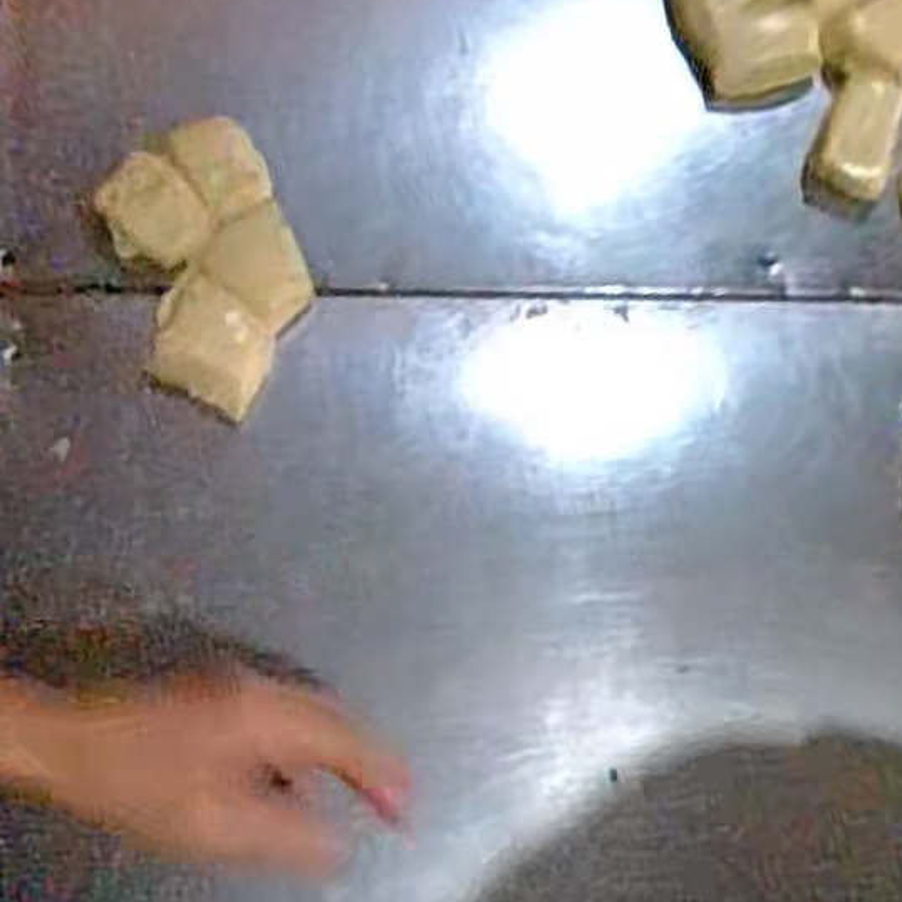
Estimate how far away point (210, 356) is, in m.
0.572
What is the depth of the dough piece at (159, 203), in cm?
59.6
